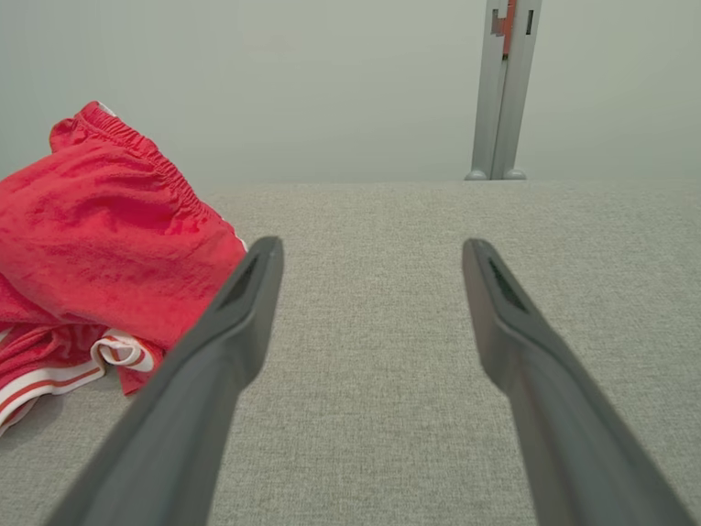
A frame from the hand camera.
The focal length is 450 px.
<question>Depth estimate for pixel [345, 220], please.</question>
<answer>40.9 centimeters</answer>
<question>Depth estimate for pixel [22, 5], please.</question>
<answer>64.6 centimeters</answer>
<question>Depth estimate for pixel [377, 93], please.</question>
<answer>70.6 centimeters</answer>
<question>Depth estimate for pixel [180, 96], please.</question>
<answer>72.3 centimeters</answer>
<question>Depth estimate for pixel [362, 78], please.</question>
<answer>69.2 centimeters</answer>
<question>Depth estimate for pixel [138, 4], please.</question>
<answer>64.2 centimeters</answer>
